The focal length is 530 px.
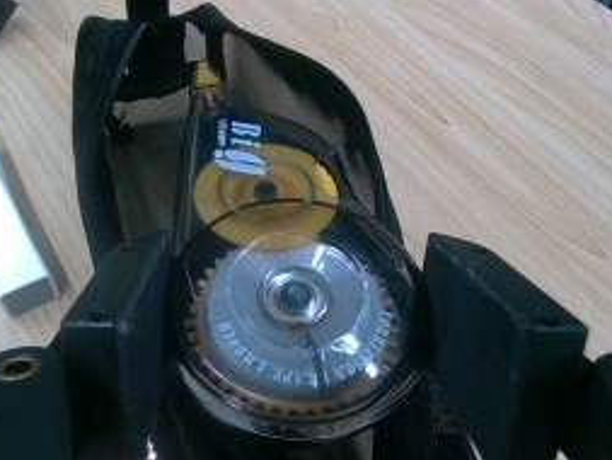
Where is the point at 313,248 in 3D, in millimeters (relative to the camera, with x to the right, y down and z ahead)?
(1, 3, 96)

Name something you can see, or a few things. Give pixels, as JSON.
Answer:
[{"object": "clear correction-tape dispenser", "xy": [291, 313]}]

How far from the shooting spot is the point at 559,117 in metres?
0.31

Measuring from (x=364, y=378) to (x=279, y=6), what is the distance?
298mm

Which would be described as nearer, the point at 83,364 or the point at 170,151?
the point at 83,364

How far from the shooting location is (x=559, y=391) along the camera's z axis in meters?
0.07

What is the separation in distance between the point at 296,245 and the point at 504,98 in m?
0.26

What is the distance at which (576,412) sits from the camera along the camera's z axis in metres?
0.07

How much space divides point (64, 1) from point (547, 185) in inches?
11.35

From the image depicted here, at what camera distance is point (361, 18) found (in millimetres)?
340

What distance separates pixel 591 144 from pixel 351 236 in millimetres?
255

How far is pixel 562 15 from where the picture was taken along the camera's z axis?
381 millimetres

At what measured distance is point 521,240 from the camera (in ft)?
0.83

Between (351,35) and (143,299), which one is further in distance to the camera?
(351,35)

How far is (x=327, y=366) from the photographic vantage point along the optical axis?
8.7 cm

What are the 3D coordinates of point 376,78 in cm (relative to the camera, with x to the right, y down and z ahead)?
(3.8, -8.5, 30.6)

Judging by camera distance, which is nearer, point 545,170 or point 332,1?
point 545,170

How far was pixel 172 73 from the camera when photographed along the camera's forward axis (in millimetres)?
228
